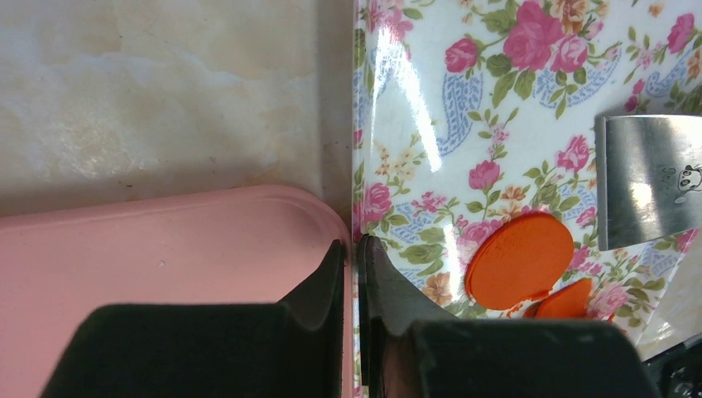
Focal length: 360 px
Prompt: left or right of the gripper, the pink board located at (225, 246)?
Response: left

Prompt: What's the range from the camera to the pink board located at (225, 246)? (in centimeters) A rough figure will do.
Response: 14

